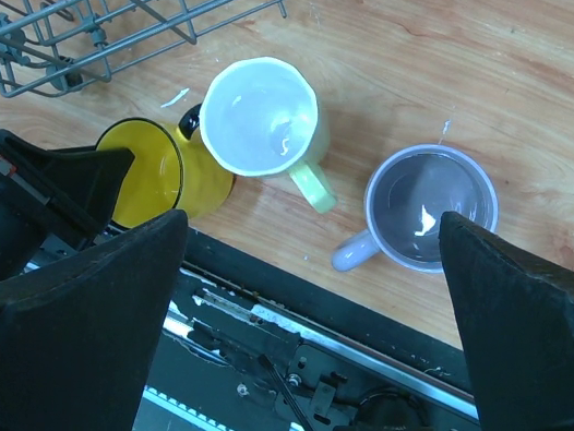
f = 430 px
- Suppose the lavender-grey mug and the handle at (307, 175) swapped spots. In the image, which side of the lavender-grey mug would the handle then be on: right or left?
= right
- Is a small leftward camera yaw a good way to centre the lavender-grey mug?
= no
